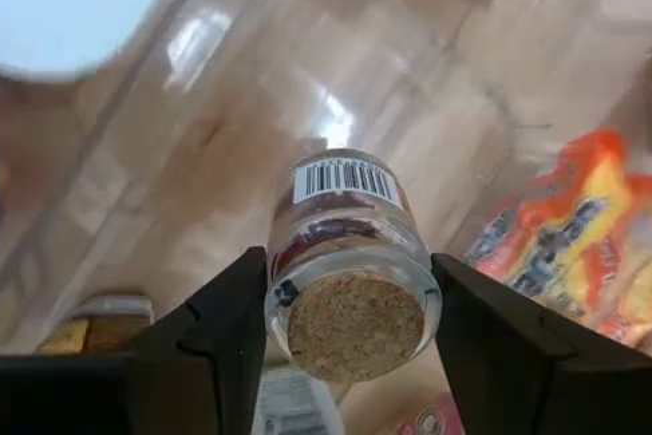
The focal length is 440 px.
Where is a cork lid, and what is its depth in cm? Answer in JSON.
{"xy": [356, 316], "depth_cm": 8.9}
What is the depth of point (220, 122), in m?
0.193
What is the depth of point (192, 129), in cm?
19.1
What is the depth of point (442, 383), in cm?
24.1
